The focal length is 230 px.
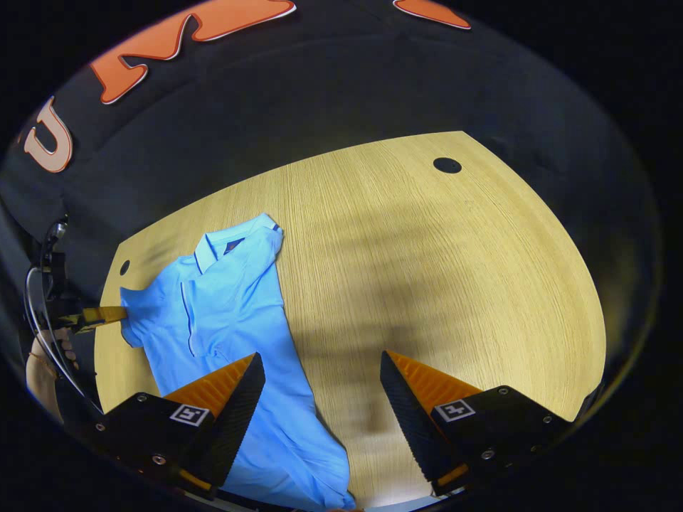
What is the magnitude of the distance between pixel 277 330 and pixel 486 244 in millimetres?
291

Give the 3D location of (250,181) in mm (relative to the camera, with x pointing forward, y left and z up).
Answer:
(469, 203, 196)

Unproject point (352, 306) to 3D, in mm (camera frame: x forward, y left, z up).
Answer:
(255, -13, -65)

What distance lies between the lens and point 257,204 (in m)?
0.41

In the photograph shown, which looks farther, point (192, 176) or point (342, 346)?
point (192, 176)

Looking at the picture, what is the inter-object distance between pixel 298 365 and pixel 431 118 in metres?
0.55

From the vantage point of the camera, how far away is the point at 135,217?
1.438 ft

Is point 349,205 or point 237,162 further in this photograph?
point 237,162

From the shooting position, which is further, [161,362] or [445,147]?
[445,147]

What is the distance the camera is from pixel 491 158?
350mm

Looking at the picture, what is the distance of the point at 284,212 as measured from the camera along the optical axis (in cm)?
38.0

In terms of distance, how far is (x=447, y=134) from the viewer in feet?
1.39

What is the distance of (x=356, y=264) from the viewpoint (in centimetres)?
28.7

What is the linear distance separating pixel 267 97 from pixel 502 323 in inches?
19.00

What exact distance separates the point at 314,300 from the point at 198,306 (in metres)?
0.19

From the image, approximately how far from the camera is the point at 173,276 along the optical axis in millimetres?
350

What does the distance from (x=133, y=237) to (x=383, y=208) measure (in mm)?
742

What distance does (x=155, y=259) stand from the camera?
405 mm

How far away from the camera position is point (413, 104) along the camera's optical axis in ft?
1.10

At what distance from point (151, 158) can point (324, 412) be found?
0.56m

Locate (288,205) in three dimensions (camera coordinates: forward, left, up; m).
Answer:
(0.389, 0.092, 0.103)
